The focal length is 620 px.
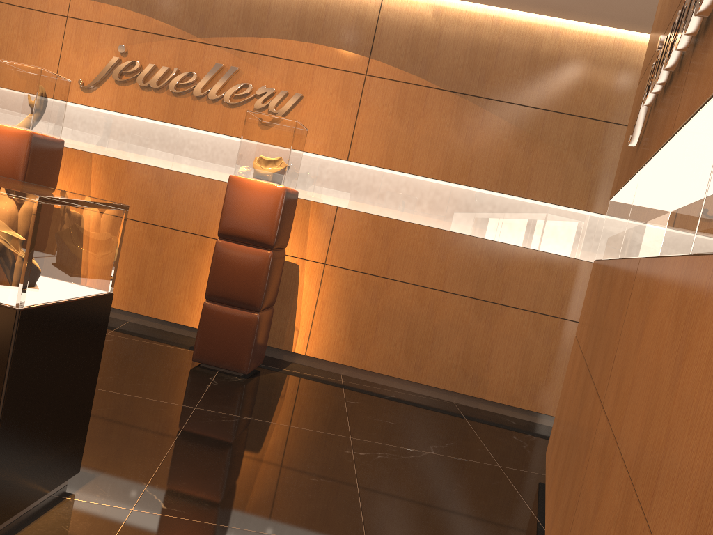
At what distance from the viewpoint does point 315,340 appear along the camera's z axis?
5.46m

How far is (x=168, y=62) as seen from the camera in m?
5.50

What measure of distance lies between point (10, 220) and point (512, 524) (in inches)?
107

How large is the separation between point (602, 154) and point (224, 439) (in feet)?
12.3

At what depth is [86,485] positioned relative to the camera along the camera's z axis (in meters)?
2.66

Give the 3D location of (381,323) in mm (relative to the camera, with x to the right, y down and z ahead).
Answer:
(222, 489, 5383)

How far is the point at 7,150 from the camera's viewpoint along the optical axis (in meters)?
4.84

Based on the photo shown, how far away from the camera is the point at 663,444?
1.17 metres

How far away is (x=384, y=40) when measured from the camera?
17.3 feet

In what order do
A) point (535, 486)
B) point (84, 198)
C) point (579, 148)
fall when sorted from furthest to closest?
point (579, 148) > point (535, 486) > point (84, 198)

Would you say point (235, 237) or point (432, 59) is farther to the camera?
point (432, 59)

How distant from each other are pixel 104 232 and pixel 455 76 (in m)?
3.63

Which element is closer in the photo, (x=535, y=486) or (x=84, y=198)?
(x=84, y=198)

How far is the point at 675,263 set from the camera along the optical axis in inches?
57.4

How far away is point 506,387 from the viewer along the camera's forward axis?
5.28 m

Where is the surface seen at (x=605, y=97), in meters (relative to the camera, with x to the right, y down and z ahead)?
(2.05, -1.39, 5.07)

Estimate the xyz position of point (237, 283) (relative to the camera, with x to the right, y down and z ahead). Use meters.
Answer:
(-0.90, 0.12, 4.67)

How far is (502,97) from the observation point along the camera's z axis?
5.17m

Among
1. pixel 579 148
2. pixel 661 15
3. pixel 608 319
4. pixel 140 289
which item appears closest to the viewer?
pixel 608 319

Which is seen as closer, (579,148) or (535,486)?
(535,486)

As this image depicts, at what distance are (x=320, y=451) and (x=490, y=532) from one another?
1070 millimetres

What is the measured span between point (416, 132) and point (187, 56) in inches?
84.5

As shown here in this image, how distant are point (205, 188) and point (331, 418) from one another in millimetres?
2449
